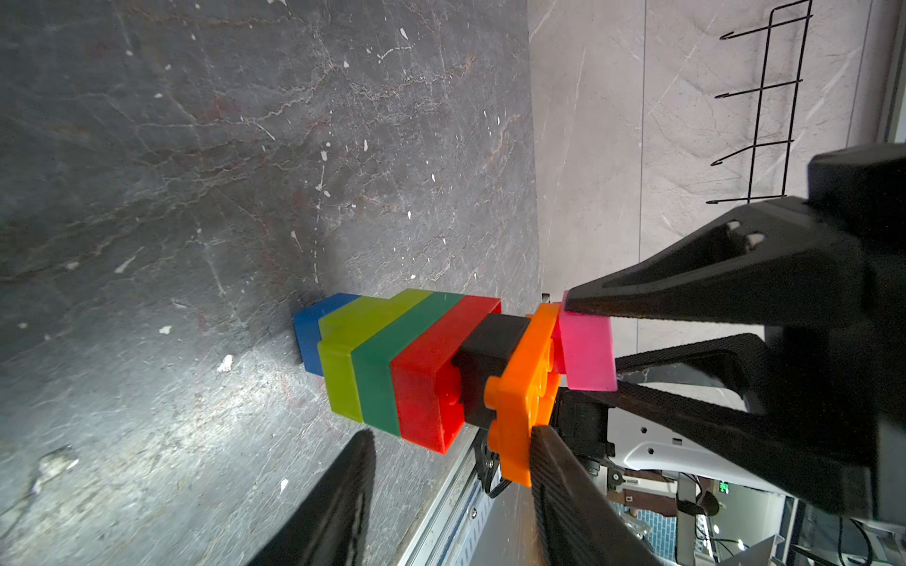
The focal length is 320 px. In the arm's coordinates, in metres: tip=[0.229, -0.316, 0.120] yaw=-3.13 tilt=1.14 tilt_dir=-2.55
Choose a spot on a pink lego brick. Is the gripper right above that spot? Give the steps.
Pink lego brick: at (586, 337)
Where the gripper would land: (248, 393)
Gap right in the image ≈ 0.050 m
Gap up in the image ≈ 0.027 m
Image right, in the arm's axes = (cos(yaw), sin(yaw)) = (cos(-3.13), sin(-3.13)) = (-1.000, -0.012)
Image up, in the arm's axes = (-sin(yaw), cos(yaw)) = (0.012, -1.000)
Move = gap right * image right + gap up * image up = 0.050 * (-1.000, -0.012) + 0.027 * (0.012, -1.000) = (-0.050, -0.028) m
New position = tip + move = (0.229, -0.316) + (-0.050, -0.028) = (0.179, -0.344) m
Length of the move = sqrt((-0.050)^2 + (-0.028)^2) = 0.057 m
Lined up (within 0.02 m)? 0.057 >= 0.02, so no
